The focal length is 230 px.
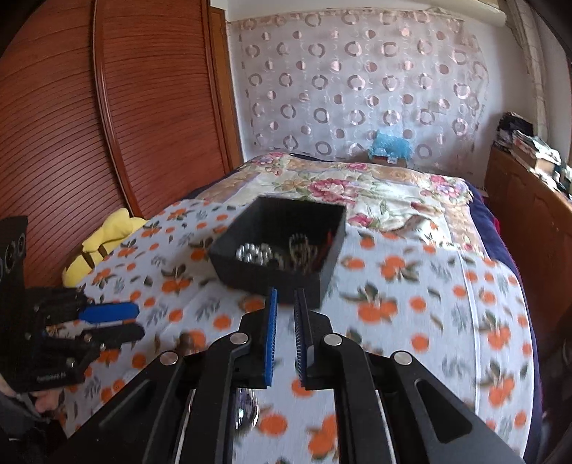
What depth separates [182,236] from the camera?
0.364 meters

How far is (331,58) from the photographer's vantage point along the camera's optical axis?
1480 mm

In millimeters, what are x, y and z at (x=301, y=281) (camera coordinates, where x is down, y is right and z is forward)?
(45, 14, 200)

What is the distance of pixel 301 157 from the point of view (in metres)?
1.451

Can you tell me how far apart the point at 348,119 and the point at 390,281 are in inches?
75.28

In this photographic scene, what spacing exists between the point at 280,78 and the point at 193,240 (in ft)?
6.583

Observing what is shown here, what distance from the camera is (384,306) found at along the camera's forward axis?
0.216 m

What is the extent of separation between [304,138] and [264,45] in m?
1.046

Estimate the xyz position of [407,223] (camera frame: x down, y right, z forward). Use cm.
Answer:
(-2.9, 39.7, 66.5)

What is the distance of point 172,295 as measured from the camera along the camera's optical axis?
0.257 meters

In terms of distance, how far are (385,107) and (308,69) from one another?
74.7 cm

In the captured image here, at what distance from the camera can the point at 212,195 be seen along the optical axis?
100.6 centimetres

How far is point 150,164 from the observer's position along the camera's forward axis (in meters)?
0.864

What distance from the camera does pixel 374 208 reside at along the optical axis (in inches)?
36.00

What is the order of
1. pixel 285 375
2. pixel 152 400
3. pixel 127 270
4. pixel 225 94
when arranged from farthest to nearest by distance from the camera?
pixel 225 94, pixel 127 270, pixel 285 375, pixel 152 400

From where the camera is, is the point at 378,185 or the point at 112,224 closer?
the point at 112,224

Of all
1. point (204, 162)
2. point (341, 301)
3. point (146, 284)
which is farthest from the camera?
point (204, 162)

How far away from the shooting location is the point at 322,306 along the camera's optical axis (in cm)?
22.8

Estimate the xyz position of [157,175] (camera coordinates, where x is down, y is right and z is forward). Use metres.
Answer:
(-0.268, -0.603, 0.914)

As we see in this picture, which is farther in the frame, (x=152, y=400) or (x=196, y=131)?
(x=196, y=131)

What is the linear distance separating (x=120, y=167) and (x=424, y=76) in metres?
2.138

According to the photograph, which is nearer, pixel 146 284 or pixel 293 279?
pixel 293 279

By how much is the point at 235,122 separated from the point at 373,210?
72.79 inches
